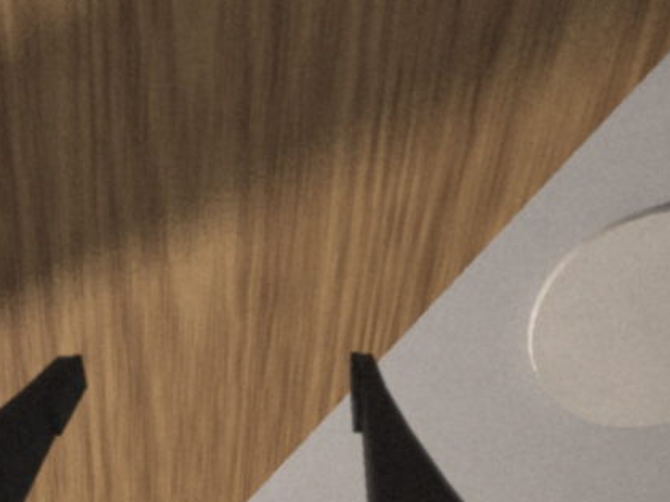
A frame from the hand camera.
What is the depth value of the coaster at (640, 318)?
23.3 centimetres

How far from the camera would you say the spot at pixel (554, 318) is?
23.2 centimetres

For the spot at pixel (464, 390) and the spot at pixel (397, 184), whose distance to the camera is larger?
The spot at pixel (464, 390)

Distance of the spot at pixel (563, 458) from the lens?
26.5 centimetres

